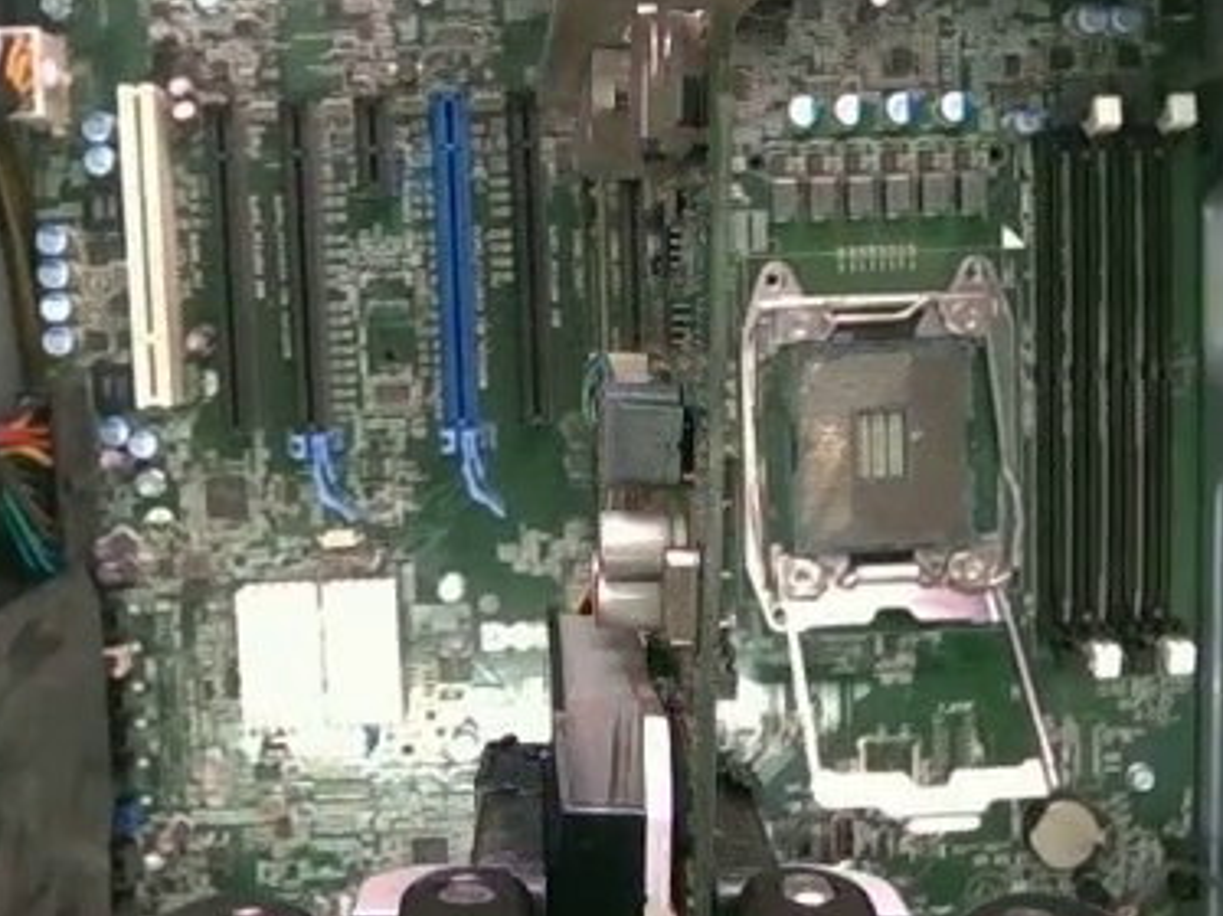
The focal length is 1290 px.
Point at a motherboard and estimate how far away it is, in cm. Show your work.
Position in the image: (338, 273)
Endpoints: (102, 425), (1193, 370)
Size in pixels = sqrt((1193 - 102)^2 + (425 - 370)^2) = 1092 px
True size: about 30.4 cm
Distance = focal length * true size / size in pixels = 1290 * 30.4 / 1092 = 35.9 cm
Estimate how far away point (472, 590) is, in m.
0.361
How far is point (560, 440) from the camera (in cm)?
35.8
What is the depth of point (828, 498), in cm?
35.9
